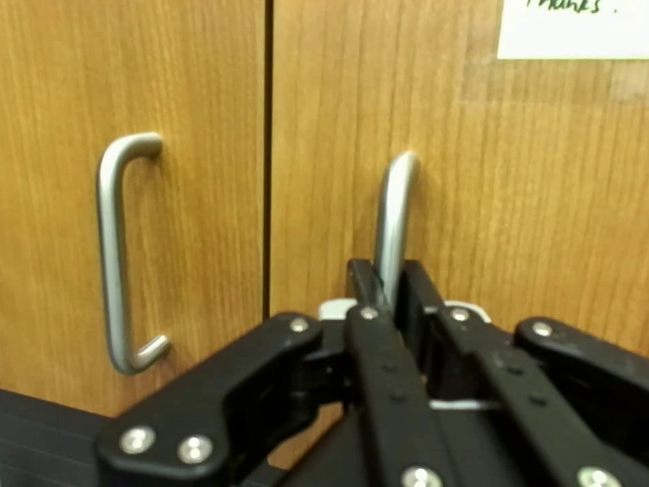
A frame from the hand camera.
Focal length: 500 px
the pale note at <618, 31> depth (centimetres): 14.4
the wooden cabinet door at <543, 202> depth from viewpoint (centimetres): 16.3
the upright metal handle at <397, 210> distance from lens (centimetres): 14.6
